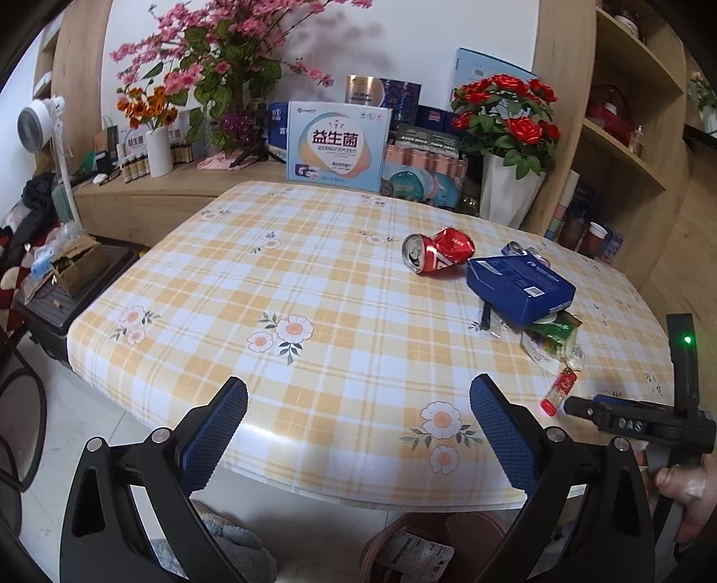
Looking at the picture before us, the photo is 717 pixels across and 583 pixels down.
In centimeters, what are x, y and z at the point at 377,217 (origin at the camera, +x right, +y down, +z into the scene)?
(3.9, -15.5, 51.7)

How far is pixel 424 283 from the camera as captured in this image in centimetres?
37.3

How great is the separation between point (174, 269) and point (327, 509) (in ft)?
1.97

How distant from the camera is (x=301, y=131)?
63.5 cm

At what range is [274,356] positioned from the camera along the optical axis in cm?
25.5

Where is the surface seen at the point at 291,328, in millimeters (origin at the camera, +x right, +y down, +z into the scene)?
(-69, 33, 285)

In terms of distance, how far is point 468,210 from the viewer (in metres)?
0.70

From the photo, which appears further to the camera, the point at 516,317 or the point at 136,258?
the point at 136,258

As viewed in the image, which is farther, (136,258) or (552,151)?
(136,258)

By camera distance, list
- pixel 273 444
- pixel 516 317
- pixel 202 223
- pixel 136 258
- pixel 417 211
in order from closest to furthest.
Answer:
pixel 273 444
pixel 516 317
pixel 202 223
pixel 417 211
pixel 136 258

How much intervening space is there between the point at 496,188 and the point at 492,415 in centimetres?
66.8

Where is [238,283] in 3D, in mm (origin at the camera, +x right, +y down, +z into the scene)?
(-151, -18, 329)

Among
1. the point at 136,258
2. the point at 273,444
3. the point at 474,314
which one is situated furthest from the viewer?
the point at 136,258

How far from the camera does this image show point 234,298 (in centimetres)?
30.9

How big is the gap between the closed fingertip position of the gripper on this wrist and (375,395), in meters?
0.12

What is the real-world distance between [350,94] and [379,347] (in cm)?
73.1

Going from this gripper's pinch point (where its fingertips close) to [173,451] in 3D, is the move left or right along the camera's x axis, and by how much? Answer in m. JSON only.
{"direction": "left", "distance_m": 0.054}

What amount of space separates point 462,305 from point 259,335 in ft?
0.83

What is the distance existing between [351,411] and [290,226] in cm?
33.5

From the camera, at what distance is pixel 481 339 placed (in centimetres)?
30.5

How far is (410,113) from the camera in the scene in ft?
2.15

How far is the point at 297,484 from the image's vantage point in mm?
185

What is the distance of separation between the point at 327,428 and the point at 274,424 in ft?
0.14

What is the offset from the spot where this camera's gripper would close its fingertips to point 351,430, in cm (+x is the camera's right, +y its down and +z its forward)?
(-0.4, 7.5, 7.9)

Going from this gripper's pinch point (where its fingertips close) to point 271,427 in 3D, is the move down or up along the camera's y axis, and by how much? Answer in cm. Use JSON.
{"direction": "down", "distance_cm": 7.2}

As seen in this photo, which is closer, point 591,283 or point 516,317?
point 516,317

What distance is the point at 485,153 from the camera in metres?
0.58
